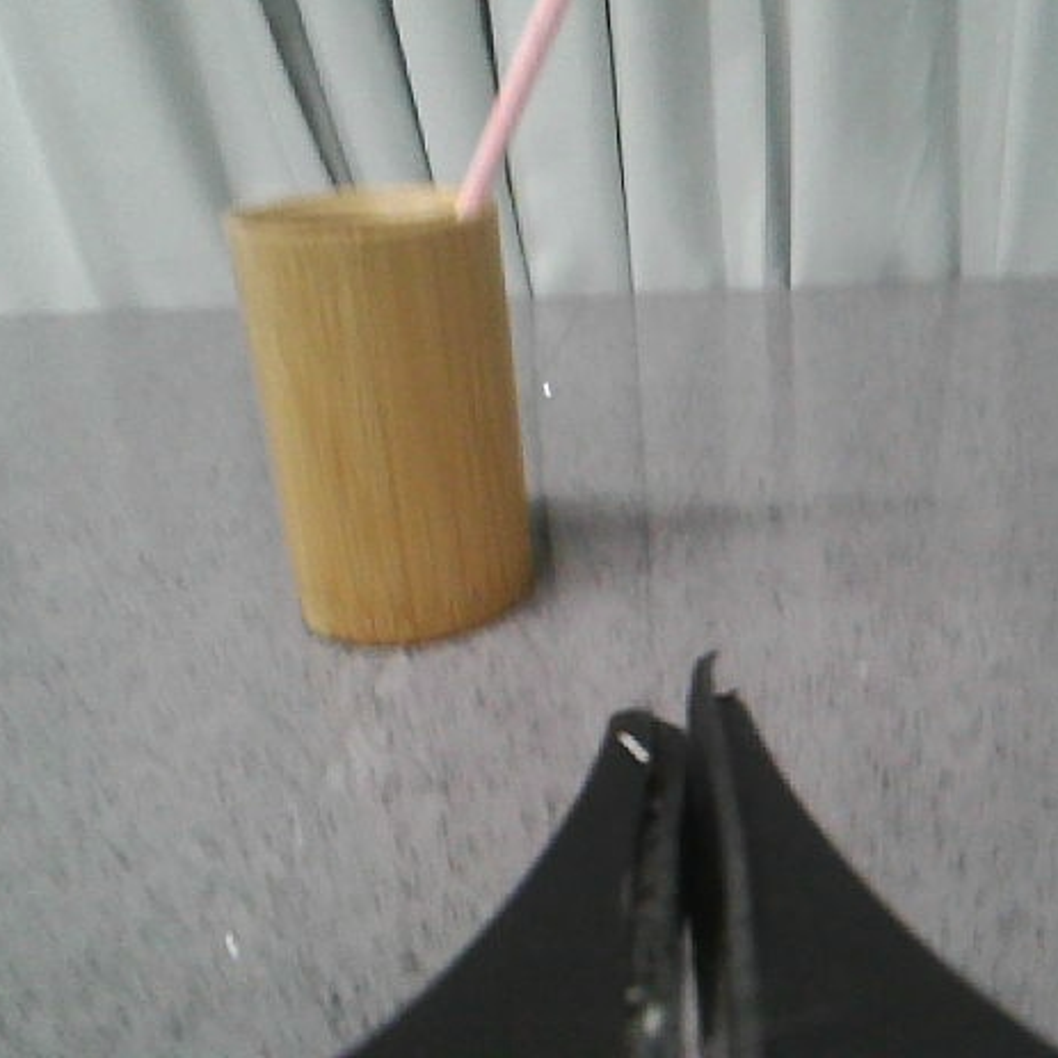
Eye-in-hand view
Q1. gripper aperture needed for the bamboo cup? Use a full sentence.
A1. Edge to edge, the bamboo cup spans 7.7 centimeters.

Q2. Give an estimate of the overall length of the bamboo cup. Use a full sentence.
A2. Judging from the image, the bamboo cup is about 15.3 centimeters long.

